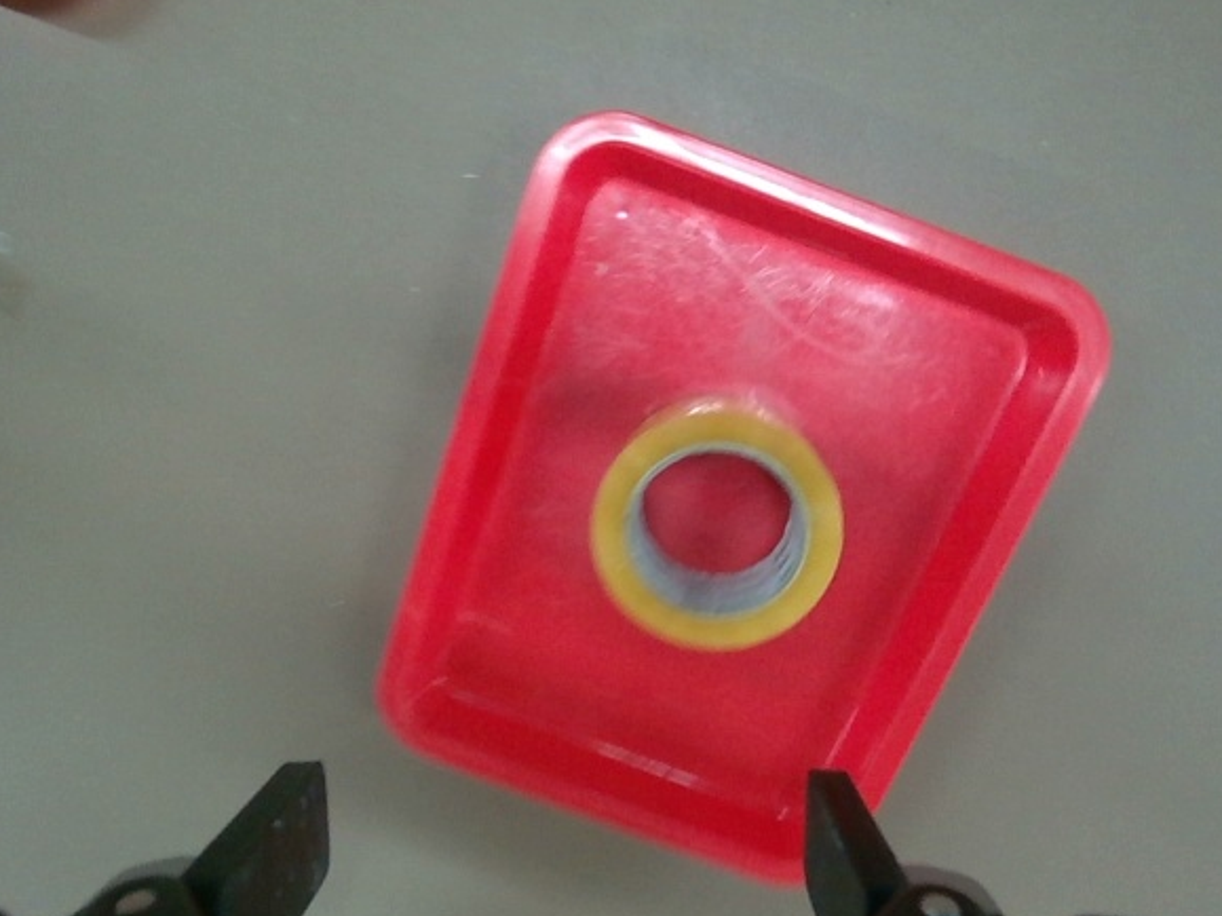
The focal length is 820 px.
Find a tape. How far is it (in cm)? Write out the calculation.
Pixel: (695, 608)
Edges: (643, 628), (793, 429)
Size in the image = sqrt((793 - 643)**2 + (628 - 429)**2) = 249 px
True size ~ 11.4 cm
Distance from the camera = focal length * true size / size in the image = 820 * 11.4 / 249 = 37.5 cm
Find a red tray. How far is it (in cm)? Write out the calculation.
Pixel: (680, 275)
Edges: (613, 822), (846, 197)
Size in the image = sqrt((846 - 613)**2 + (822 - 197)**2) = 667 px
True size ~ 32.7 cm
Distance from the camera = focal length * true size / size in the image = 820 * 32.7 / 667 = 40.2 cm
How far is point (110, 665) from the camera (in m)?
0.47
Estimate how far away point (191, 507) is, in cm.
44.3
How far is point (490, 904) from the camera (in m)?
0.49
